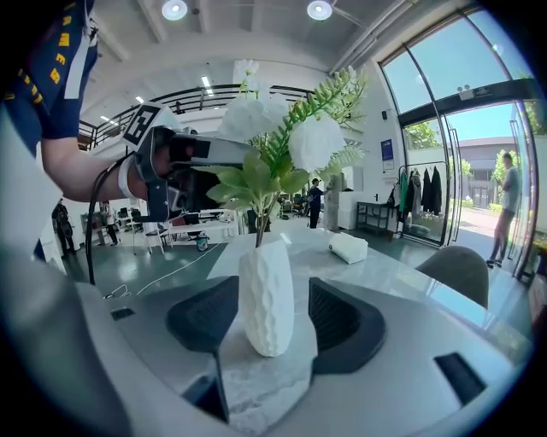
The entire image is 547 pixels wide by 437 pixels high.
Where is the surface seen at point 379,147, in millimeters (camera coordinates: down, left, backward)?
(-1657, -2540, -2360)

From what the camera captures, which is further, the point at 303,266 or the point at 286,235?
the point at 286,235

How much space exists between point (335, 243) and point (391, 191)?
289.4 centimetres

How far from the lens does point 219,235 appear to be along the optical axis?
10.425 ft

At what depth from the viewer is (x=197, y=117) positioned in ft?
6.695

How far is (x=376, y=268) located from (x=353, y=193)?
3.269m

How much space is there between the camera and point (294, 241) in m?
0.691

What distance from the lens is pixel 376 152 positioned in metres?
2.467

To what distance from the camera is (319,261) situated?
46.5cm

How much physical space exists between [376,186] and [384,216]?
77.3cm

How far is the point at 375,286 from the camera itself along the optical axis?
290mm

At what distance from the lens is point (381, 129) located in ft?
7.047

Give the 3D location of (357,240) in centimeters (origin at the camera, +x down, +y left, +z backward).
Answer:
(9.2, -31.7, -43.0)

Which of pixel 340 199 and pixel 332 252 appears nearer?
pixel 332 252

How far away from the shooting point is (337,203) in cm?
371.0

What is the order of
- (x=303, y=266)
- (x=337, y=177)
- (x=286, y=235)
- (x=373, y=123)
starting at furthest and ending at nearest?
(x=337, y=177), (x=373, y=123), (x=286, y=235), (x=303, y=266)

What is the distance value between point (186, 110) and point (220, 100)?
0.877 metres
